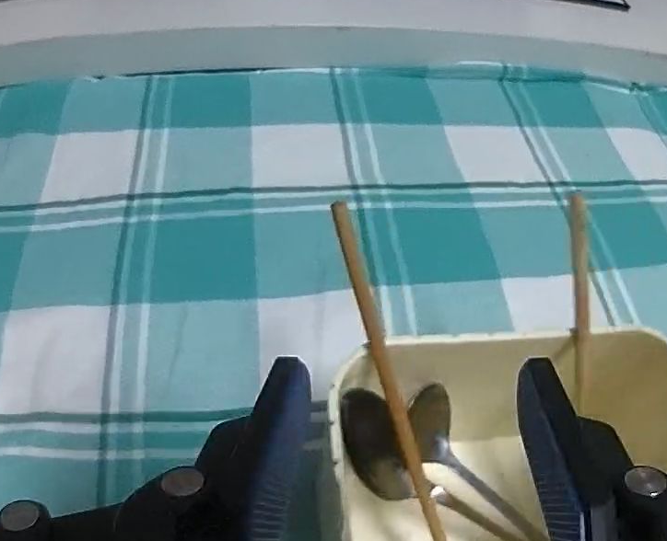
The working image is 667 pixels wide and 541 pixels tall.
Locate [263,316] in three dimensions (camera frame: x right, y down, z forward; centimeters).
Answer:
(-4.5, 2.9, 36.0)

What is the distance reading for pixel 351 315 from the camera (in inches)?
14.33

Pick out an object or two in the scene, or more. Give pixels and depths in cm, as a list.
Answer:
- teal checked cloth [94,246]: 37.9 cm

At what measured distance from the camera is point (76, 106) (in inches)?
18.15

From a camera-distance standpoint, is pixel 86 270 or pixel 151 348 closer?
pixel 151 348

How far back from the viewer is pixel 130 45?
0.465 meters

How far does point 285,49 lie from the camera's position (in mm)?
493

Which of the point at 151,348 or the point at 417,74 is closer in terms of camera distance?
the point at 151,348

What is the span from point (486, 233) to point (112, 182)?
291 millimetres

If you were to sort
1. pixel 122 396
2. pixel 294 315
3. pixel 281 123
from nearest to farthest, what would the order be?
pixel 122 396, pixel 294 315, pixel 281 123

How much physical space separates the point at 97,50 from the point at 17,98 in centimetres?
9.2

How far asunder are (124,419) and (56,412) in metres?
0.045

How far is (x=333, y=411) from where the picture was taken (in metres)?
0.198

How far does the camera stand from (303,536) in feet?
0.918

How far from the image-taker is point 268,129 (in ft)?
1.523

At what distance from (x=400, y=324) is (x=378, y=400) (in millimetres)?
143

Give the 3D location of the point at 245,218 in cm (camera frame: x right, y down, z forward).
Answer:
(-6.4, -3.7, 40.5)

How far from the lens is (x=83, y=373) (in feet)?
1.062
